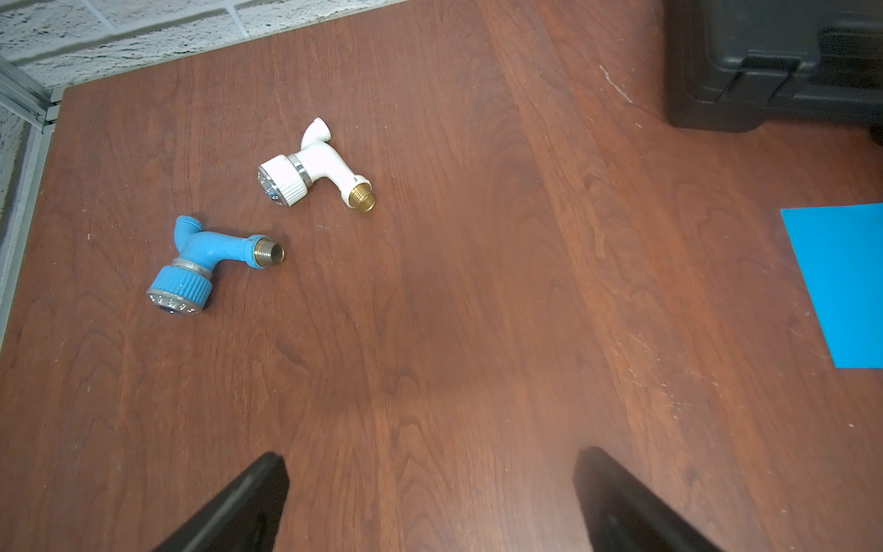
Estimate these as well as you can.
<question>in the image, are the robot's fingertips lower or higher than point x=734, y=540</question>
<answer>Higher</answer>
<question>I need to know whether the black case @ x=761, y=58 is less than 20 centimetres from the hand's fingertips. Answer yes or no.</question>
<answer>No</answer>
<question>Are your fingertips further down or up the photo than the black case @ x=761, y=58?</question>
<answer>Down</answer>
